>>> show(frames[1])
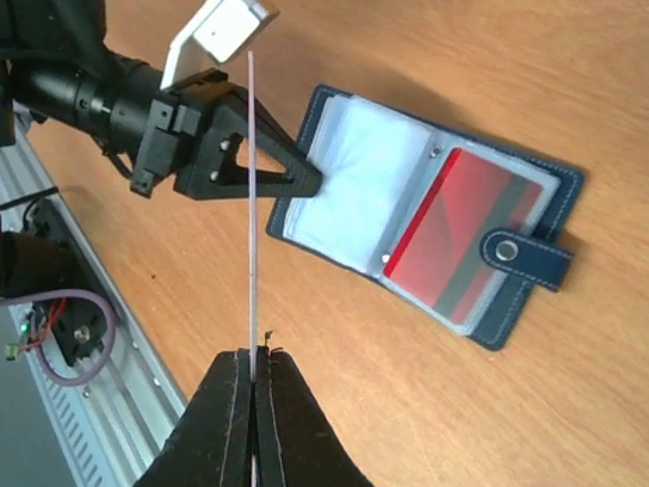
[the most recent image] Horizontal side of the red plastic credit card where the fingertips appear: left
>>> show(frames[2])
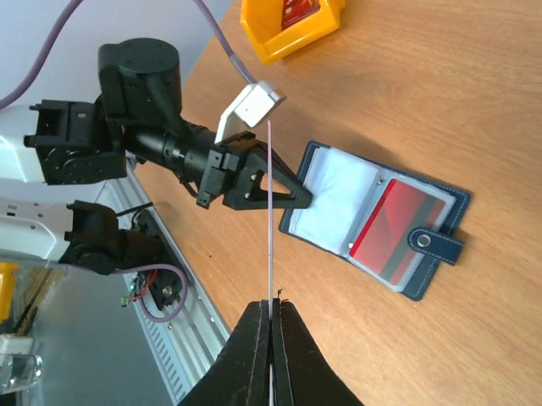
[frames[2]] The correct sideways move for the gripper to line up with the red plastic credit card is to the right.
